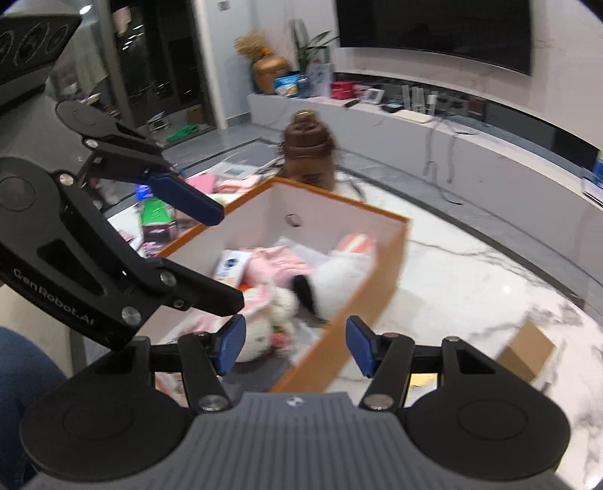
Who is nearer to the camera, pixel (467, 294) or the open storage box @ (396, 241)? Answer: The open storage box @ (396, 241).
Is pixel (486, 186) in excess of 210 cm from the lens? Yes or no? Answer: No.
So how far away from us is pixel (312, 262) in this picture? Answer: 42.9 cm.
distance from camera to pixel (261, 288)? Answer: 29.4 cm.
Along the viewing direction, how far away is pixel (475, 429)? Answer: 3.9 cm.
